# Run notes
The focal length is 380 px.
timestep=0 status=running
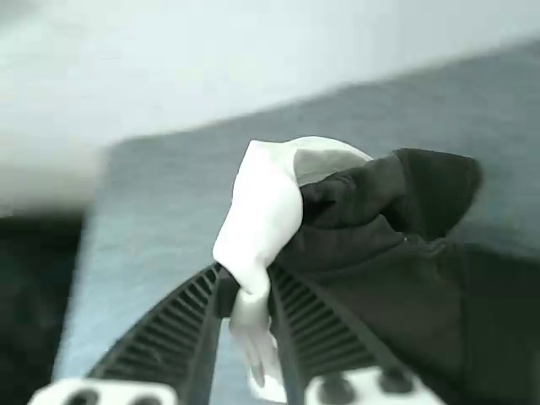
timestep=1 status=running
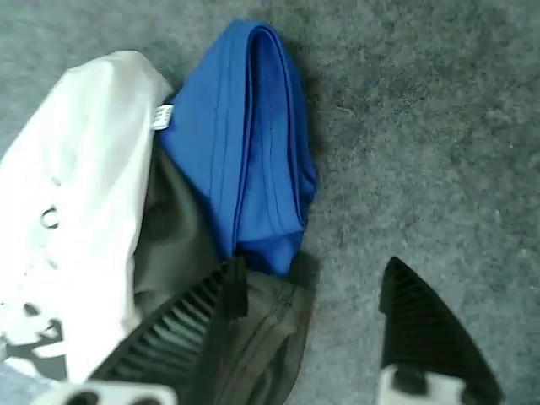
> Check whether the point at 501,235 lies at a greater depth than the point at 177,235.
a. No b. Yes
b
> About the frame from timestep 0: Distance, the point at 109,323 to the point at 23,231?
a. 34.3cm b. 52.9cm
a
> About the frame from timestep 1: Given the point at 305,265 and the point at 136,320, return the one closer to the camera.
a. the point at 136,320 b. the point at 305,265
a
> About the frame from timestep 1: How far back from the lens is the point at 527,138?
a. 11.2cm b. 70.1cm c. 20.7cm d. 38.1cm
c
